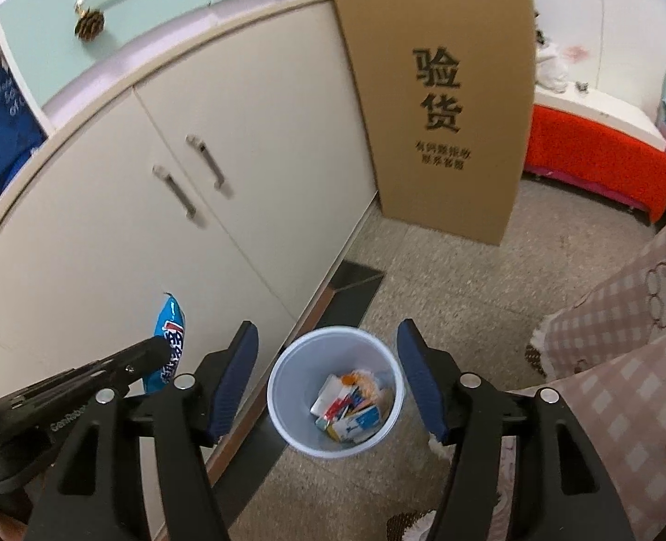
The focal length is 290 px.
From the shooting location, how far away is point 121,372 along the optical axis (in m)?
0.10

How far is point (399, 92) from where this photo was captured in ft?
1.93

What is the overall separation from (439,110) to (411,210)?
39.0 centimetres

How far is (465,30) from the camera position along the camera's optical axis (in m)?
0.38

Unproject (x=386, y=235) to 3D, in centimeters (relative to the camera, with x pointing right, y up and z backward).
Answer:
(18.4, 11.8, -96.7)

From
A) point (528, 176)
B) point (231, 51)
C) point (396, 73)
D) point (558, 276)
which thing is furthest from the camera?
point (528, 176)

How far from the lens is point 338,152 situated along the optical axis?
70.1 centimetres

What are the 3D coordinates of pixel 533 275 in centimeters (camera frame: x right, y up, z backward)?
(62.6, -2.5, -73.8)

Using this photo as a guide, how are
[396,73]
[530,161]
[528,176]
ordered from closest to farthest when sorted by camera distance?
1. [396,73]
2. [530,161]
3. [528,176]

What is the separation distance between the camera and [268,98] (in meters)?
0.45

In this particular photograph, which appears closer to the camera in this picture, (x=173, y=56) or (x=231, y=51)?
(x=173, y=56)

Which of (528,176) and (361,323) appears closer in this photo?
(361,323)

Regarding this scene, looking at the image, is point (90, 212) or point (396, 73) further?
point (396, 73)

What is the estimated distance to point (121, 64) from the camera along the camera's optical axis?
0.898 ft

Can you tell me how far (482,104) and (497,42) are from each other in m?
0.17

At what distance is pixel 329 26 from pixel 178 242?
580 millimetres

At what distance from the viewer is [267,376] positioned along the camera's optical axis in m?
0.73

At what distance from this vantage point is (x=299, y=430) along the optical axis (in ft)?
1.71

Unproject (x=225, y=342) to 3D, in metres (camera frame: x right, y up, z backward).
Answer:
(-0.222, -0.152, -0.555)

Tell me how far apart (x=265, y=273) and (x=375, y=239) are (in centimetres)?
47.7

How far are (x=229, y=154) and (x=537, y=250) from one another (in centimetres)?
93.0

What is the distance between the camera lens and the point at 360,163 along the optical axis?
0.82 metres
